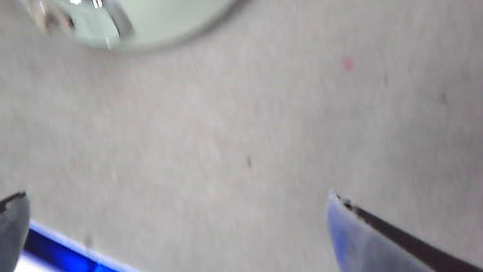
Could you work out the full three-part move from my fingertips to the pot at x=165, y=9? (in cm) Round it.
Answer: Left 2 centimetres, up 3 centimetres and forward 24 centimetres
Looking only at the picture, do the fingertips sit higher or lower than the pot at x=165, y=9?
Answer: Lower
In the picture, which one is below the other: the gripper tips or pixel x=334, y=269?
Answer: Pixel x=334, y=269
